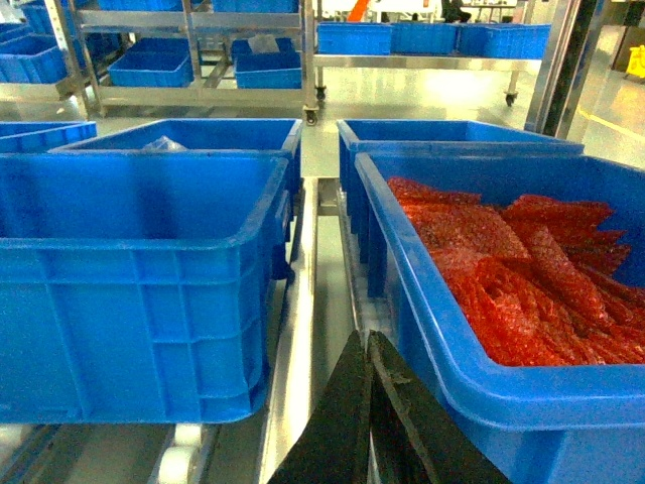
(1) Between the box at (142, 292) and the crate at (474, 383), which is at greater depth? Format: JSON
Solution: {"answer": "box"}
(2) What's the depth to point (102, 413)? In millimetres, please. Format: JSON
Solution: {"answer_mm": 321}
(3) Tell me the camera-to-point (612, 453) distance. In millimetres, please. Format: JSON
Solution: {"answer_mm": 165}
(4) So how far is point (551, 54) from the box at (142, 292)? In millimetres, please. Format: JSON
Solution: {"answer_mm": 859}
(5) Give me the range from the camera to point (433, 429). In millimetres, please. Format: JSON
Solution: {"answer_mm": 70}
